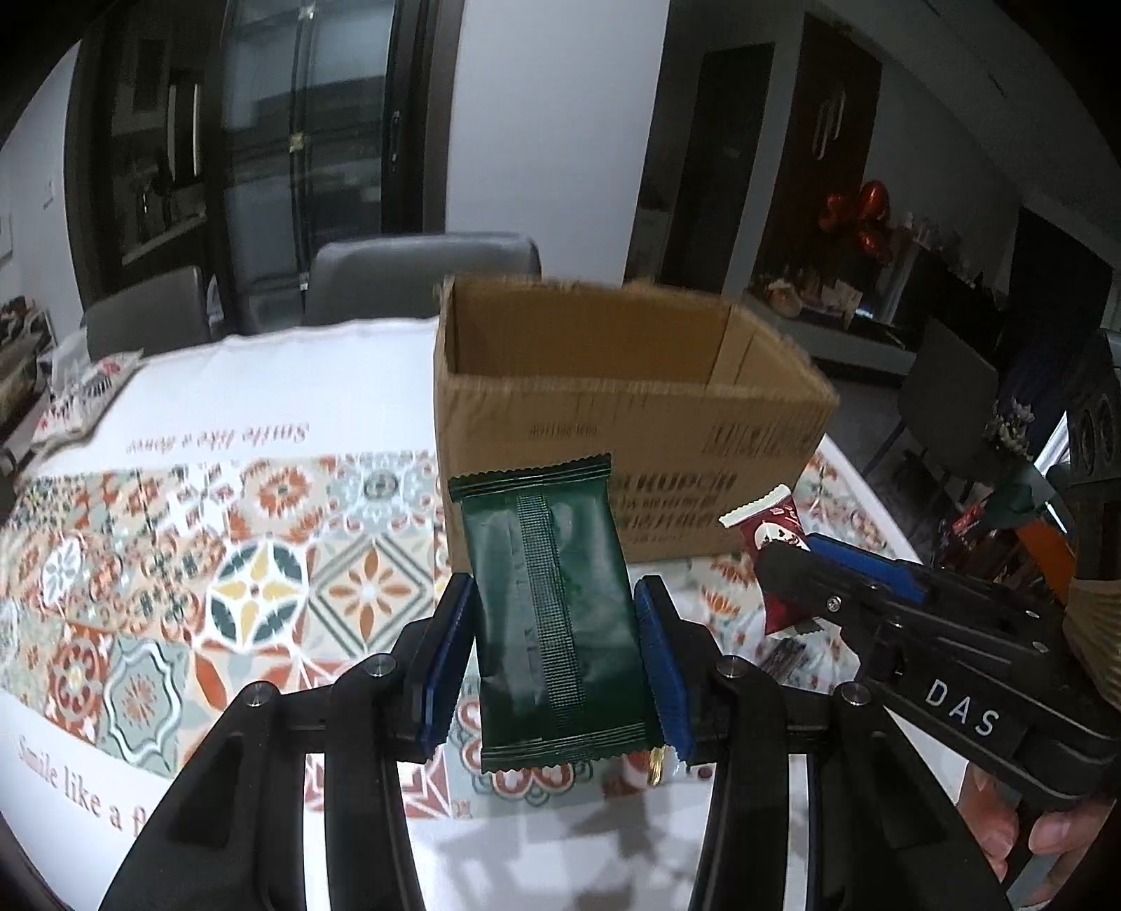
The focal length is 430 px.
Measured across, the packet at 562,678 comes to four centimetres.
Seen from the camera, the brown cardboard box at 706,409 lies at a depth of twenty centimetres.
